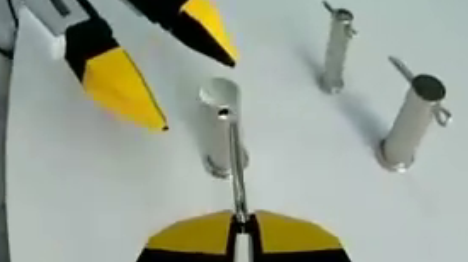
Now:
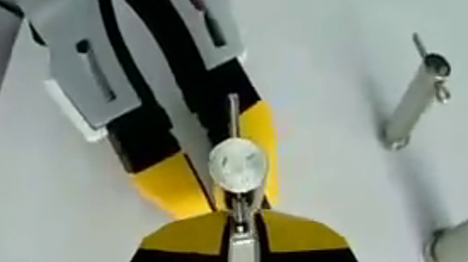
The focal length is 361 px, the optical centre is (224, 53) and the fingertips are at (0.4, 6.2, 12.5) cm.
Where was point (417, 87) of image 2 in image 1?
[337, 39]
